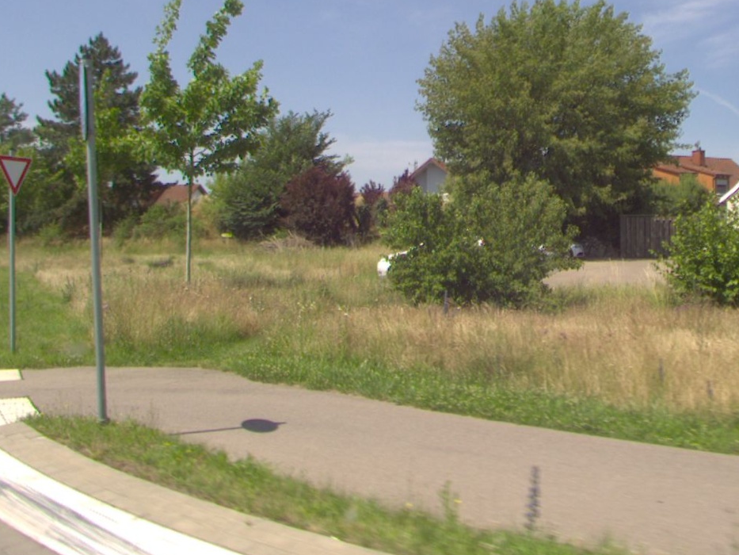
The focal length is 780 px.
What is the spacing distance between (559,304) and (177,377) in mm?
6510

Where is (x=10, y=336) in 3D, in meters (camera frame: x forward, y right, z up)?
(12.97, -5.50, -0.86)

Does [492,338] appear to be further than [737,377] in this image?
Yes

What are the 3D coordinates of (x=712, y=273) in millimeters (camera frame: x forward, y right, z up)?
(13387, 6173, 62)

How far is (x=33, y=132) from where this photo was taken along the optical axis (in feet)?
184

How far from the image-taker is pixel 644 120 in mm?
35622

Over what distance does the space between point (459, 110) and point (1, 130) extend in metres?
43.2

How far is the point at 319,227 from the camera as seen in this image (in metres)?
44.8

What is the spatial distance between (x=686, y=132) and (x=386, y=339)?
3831cm

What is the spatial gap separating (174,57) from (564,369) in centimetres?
1395

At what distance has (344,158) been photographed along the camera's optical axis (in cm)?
5172

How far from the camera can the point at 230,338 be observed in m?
12.7

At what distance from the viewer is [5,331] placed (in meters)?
13.6

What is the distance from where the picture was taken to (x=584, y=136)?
36133 millimetres

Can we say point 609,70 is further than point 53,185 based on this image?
No

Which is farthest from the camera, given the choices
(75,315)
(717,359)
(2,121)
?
(2,121)

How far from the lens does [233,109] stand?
735 inches

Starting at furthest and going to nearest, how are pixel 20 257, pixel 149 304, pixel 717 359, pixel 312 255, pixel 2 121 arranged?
pixel 2 121 > pixel 20 257 > pixel 312 255 > pixel 149 304 > pixel 717 359

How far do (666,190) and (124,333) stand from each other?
48270mm

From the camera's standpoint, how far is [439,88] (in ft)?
126

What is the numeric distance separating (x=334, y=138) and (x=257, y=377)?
43.9 metres

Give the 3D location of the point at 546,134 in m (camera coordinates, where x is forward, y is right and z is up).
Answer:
(35.44, 8.27, 6.43)

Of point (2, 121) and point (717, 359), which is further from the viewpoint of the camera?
point (2, 121)
